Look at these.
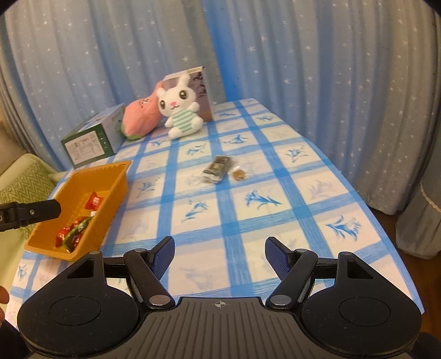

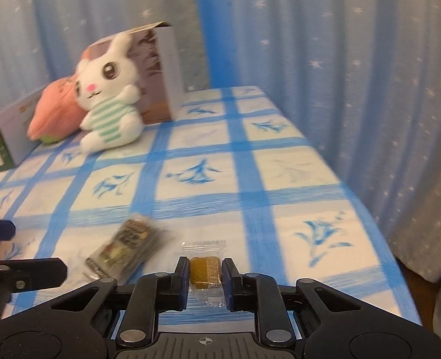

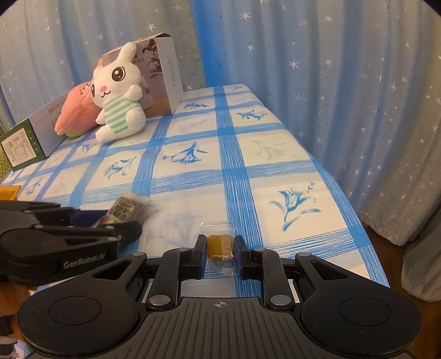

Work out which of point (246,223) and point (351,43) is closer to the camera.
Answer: Point (246,223)
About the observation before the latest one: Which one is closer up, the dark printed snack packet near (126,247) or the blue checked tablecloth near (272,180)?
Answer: The dark printed snack packet
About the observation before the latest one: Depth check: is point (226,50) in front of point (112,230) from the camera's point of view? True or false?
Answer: False
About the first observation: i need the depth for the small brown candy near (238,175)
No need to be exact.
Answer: About 415 mm
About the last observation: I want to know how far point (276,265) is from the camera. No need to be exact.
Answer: About 80 mm
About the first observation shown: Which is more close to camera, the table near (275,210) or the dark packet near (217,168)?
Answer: The table
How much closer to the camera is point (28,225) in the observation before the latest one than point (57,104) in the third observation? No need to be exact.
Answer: 168 mm
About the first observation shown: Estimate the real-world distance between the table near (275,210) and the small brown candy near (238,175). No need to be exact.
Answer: About 113 mm
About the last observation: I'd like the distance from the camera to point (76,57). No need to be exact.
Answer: About 546 mm
